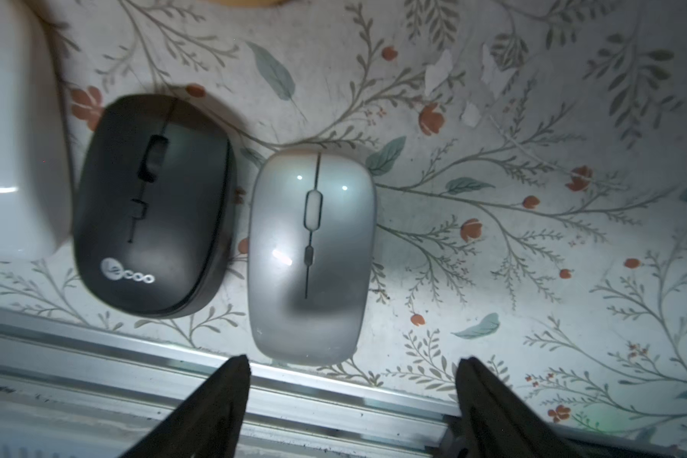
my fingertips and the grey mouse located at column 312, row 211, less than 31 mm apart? no
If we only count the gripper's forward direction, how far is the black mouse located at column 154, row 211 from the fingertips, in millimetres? about 36 mm
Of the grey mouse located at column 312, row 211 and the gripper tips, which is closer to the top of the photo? the grey mouse located at column 312, row 211
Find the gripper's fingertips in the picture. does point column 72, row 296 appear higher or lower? higher
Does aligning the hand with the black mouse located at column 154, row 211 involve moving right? no
